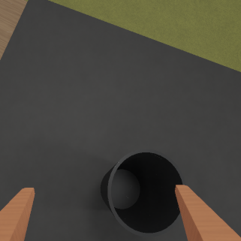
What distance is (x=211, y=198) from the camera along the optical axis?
342 mm

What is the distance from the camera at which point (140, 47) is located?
1.207ft

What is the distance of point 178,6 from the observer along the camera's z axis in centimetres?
121.0

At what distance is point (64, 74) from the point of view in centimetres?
32.8

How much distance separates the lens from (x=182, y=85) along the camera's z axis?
0.371 m

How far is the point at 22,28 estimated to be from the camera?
0.327m
